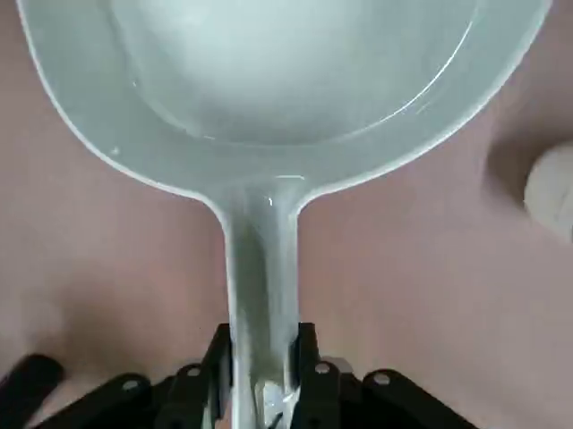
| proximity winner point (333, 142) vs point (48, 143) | point (333, 142) |
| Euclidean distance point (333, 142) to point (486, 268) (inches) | 21 |
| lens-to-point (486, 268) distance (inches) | 23 |
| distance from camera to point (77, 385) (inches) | 29 |
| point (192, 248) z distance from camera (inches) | 24 |
